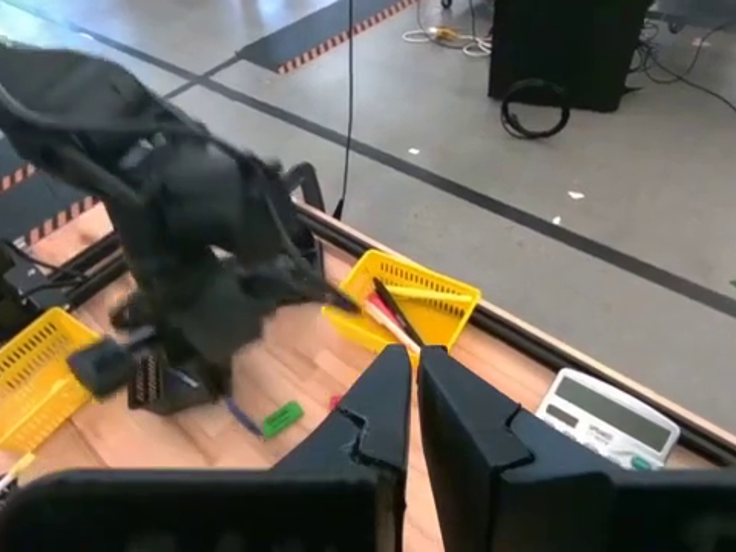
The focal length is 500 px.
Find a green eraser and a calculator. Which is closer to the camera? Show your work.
Green eraser: at (287, 414), depth ~ 54.9 cm
Calculator: at (586, 408), depth ~ 49.0 cm
Depths: 49.0 < 54.9
Closer: calculator
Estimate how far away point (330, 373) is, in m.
0.58
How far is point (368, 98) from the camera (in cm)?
257.0
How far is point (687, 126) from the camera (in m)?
2.14
